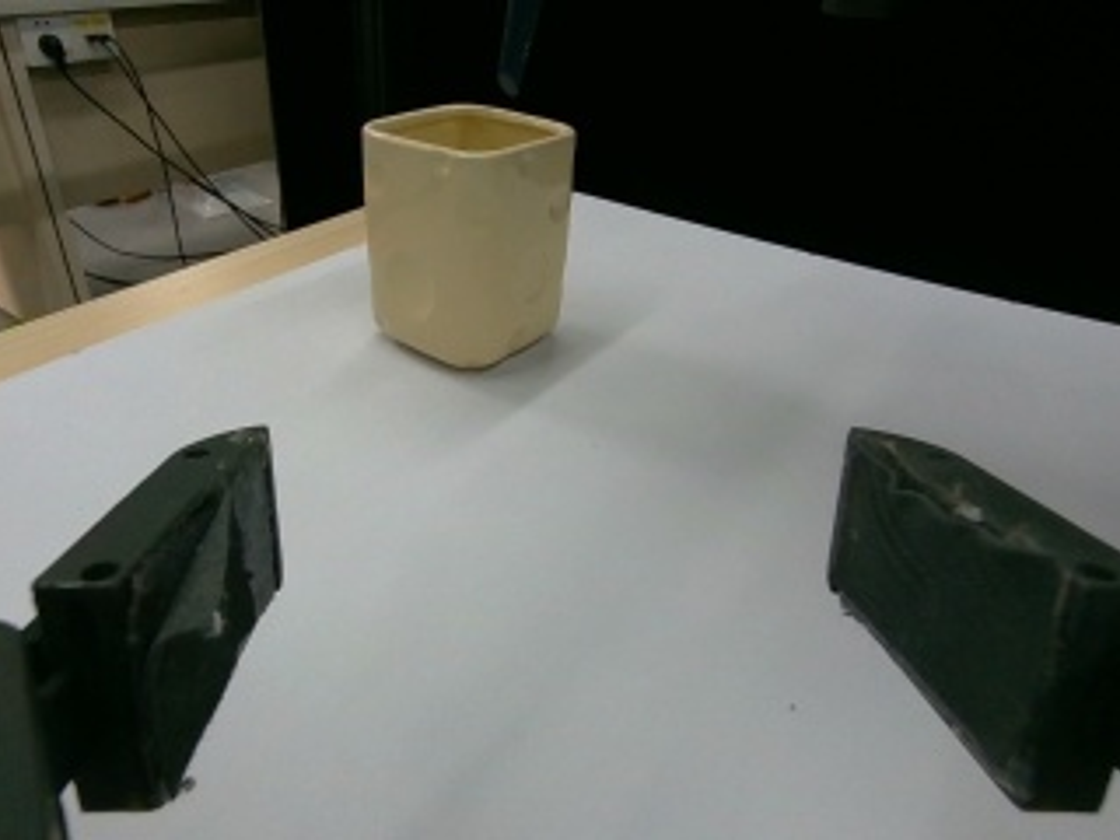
How far does the cup extend at its longest? No need to be exact. -> roughly 14 cm
depth of the cup
No need to be exact. -> roughly 34 cm
How wide is the cup where the fingers would close on it? No need to be exact. -> roughly 10 cm
